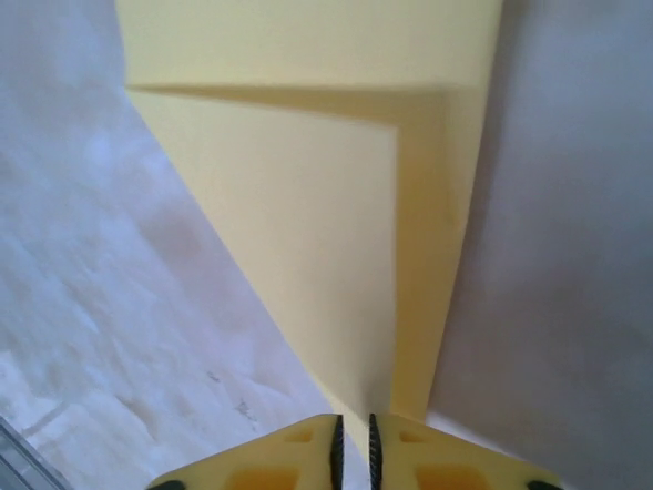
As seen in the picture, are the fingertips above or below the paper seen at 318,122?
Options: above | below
below

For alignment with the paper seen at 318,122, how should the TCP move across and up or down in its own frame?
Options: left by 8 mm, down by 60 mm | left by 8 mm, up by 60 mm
left by 8 mm, up by 60 mm

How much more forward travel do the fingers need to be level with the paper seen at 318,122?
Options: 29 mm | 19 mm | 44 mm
29 mm

